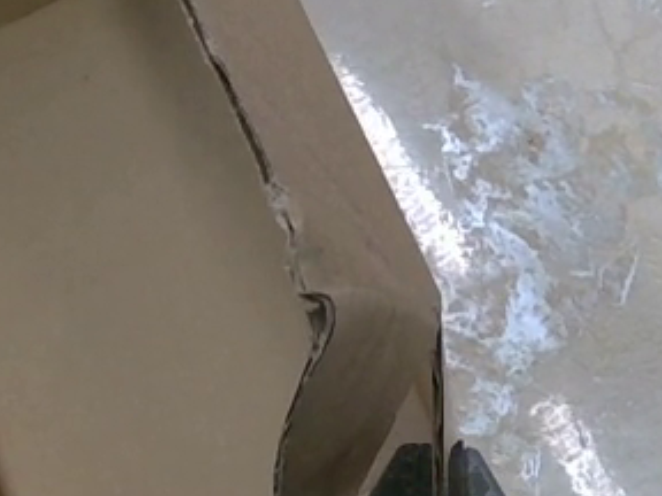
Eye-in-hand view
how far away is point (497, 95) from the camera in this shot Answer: 324 mm
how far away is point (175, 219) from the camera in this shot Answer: 298 mm
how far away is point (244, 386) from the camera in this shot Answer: 276 mm
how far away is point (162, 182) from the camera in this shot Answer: 303 mm
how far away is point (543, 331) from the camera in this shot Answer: 297 mm
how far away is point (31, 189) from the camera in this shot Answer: 311 mm
